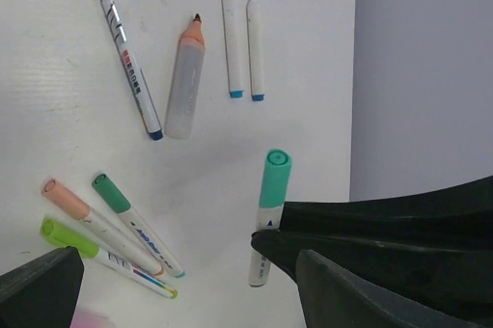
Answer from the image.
The teal cap at 277,169 — left of the gripper or not?
[A] Yes
[B] No
Answer:
[B] No
how much further forward from the fingertips to the salmon-capped pen at 191,48
[A] 0.142 m
[B] 0.211 m
[C] 0.314 m
[D] 0.096 m
Answer:
[B] 0.211 m
What's the left-right separation from the fingertips to the lime-capped pen at 58,234?
[A] 0.084 m to the right
[B] 0.084 m to the left
Answer:
[B] 0.084 m to the left
Along the direction of approach, how far does the teal cap at 277,169 lie ahead of the tips?
[A] 0.333 m
[B] 0.039 m
[C] 0.163 m
[D] 0.080 m
Answer:
[B] 0.039 m
How far away from the viewer does the lime-capped pen at 58,234 sit?
[A] 0.235 m
[B] 0.511 m
Answer:
[A] 0.235 m
